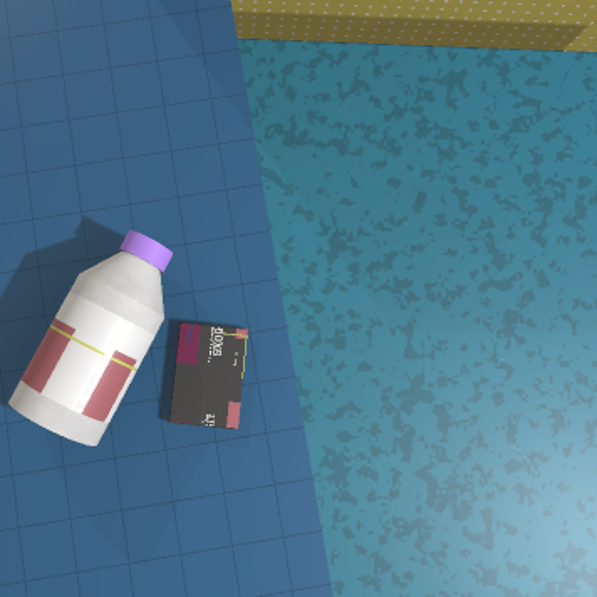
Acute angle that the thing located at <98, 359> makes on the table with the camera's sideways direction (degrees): 64
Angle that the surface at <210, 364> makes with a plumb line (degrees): 90
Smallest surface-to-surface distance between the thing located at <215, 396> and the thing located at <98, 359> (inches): 0.5
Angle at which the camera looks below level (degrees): 80
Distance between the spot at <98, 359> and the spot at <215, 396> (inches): 3.2
